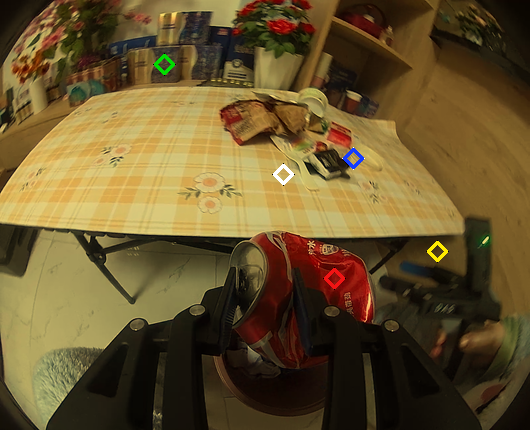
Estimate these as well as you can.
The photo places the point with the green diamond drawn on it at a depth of 56 cm.
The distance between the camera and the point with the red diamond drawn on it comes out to 13 cm.
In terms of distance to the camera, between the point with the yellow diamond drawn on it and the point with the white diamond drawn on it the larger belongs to the point with the yellow diamond drawn on it.
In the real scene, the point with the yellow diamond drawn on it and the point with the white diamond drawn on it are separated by 75 cm, point to point.
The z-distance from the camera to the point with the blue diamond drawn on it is 40 cm.
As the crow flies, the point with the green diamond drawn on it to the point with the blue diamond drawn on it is 77 cm.
